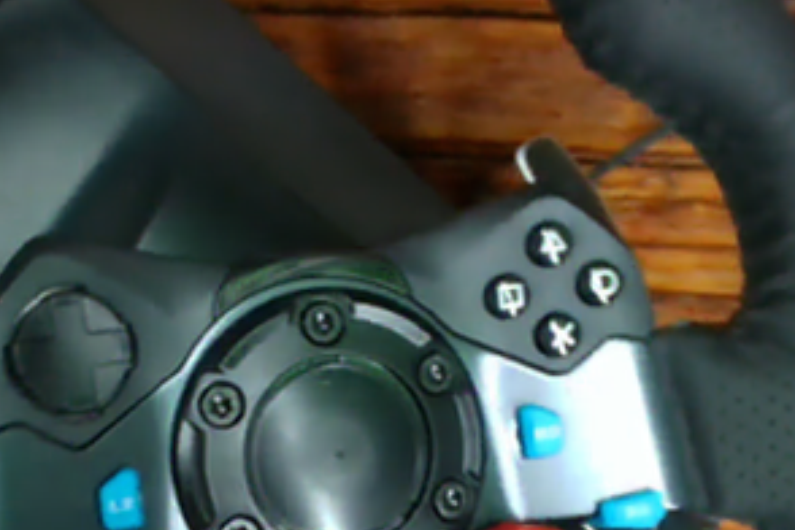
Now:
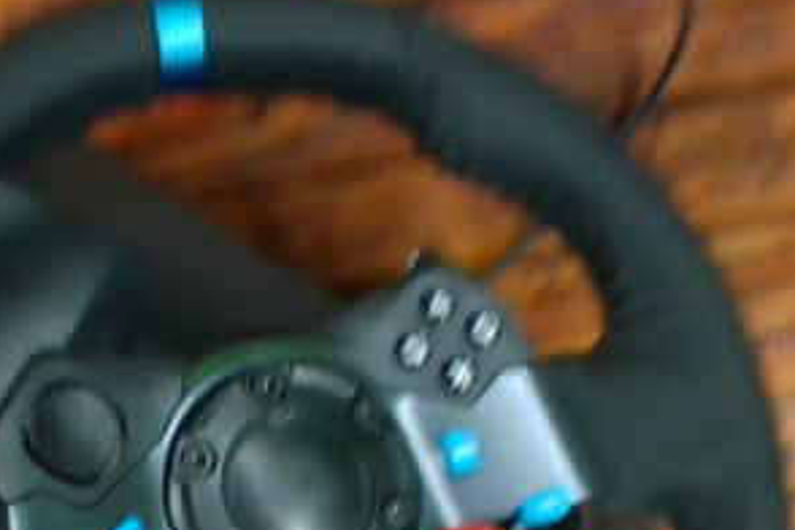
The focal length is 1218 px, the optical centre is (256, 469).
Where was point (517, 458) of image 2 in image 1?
[608, 449]
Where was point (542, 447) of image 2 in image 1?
[641, 442]
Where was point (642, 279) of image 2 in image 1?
out of view
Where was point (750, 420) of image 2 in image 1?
out of view
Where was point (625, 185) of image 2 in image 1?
out of view
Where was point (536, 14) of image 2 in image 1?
out of view
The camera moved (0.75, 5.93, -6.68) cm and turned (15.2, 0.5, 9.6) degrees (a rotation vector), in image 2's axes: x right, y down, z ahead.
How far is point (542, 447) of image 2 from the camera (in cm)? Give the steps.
Same point in image 1: (641, 442)
Lens distortion: small
Without the rotation = (641, 442) rotated by (-15.2, -0.5, -9.6) degrees = (655, 704)
Parallax in y = 704 - 447 = 257 px
Pixels from centre = 704 - 469 = 235 px
Depth = (focal length * move down - pixels from centre * move ahead) / parallax = (1218 * 5.93 - 235 * (-6.68)) / 257 = (7222.74 - (-1569.8)) / 257 = 8792.54 / 257 = 34.2 cm
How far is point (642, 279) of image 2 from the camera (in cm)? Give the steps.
Same point in image 1: out of view, so can't triangulate
Depth by eye: about 34.2 cm
